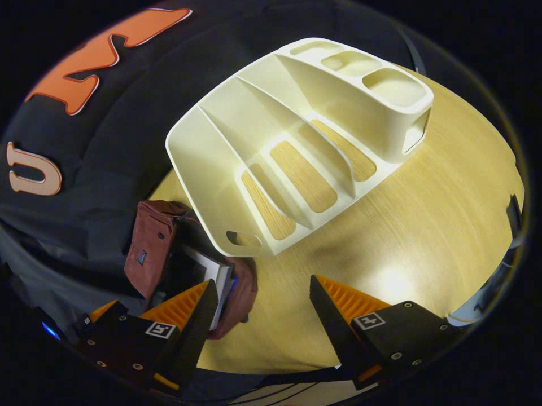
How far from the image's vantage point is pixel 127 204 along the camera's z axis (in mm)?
515

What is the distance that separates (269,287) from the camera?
12.33 inches

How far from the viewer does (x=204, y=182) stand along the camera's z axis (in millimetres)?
277

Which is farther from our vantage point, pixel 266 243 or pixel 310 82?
pixel 266 243

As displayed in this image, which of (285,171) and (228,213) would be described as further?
(285,171)

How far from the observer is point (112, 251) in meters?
0.565

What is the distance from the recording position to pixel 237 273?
1.032 ft

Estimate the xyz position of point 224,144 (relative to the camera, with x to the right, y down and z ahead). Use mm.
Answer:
(-84, -125, 310)

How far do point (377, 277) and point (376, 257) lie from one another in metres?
0.039

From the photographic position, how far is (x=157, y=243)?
35.4 cm

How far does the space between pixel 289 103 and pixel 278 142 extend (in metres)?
0.099

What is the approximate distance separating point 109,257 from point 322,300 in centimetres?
91.5

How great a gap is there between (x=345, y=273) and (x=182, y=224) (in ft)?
1.110

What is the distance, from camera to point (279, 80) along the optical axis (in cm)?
23.8

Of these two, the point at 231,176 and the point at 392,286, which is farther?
the point at 231,176

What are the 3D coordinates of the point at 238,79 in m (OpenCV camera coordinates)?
(-0.043, -0.217, 0.212)

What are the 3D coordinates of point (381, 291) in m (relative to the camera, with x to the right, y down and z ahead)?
(0.191, 0.164, 0.227)

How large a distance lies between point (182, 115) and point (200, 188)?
302 millimetres

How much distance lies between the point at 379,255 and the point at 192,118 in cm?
39.2

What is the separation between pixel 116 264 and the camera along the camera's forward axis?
57.3cm

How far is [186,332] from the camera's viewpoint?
0.220 feet
